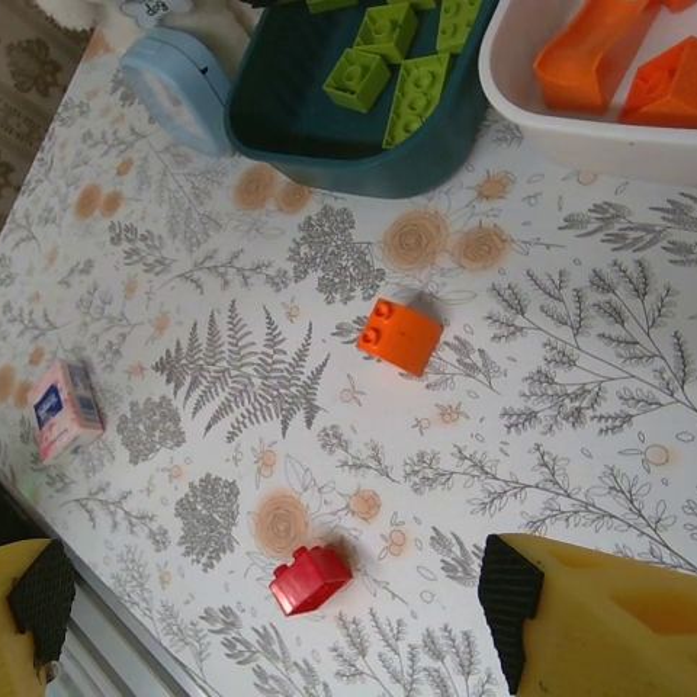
[request] Please indicate whether the white rounded-rectangular plastic tub at 674,156 is to the left or right of the robot's gripper in the image.
A: right
B: left
[reply] A
[request] Given a maximum fingertip travel of 400 mm, is the red lego at 302,587 out of reach of the gripper?
A: Yes
B: No
[reply] B
[request] To bring the white rounded-rectangular plastic tub at 674,156 to the orange oblong plastic brick at 402,337, is the motion to the right or to the left in the image?
A: right
B: left
[reply] B
[request] Should the gripper go down or up in the frame to widen its gap from the white rounded-rectangular plastic tub at 674,156?
A: down
B: up
[reply] A
[request] With respect to the picture, does the orange oblong plastic brick at 402,337 head down or up to reach the red lego at 302,587?
A: up
B: down
[reply] B
[request] would the gripper's fingertips end up beyond the white rounded-rectangular plastic tub at 674,156 after going 120 mm forward?
A: No
B: Yes
[reply] A
